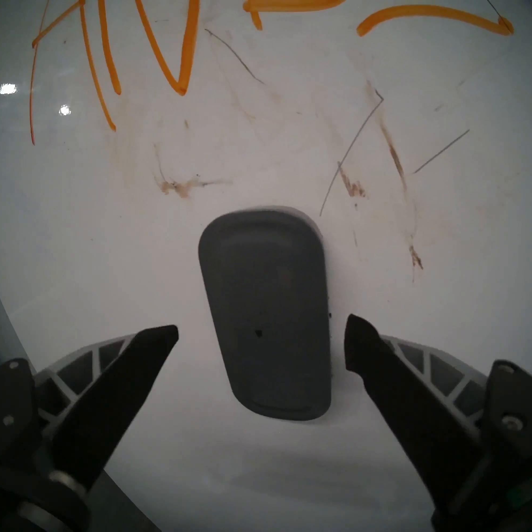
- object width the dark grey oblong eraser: 5.8 cm
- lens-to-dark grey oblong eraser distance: 11.4 cm
